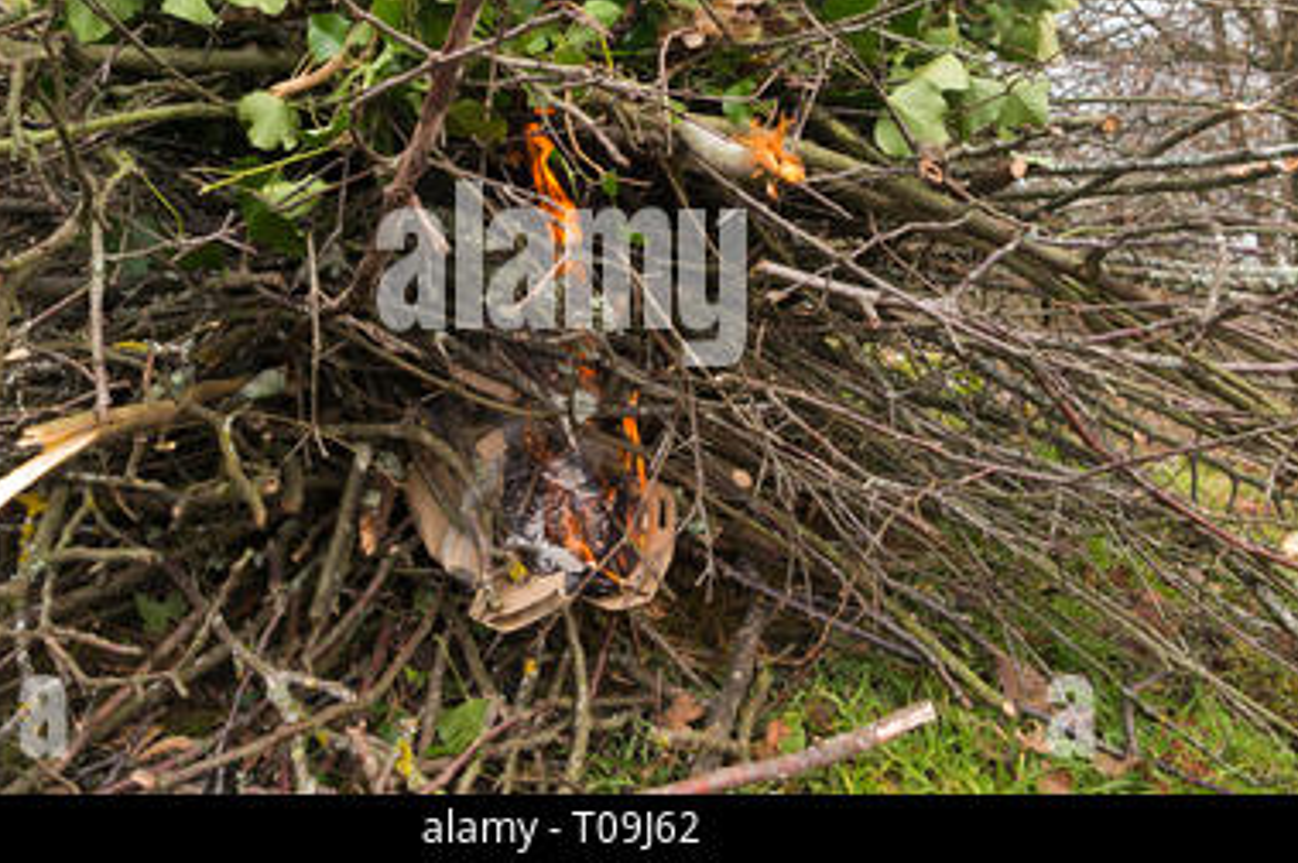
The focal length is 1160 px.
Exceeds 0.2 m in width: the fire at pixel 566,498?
No
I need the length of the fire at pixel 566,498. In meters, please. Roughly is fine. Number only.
0.50
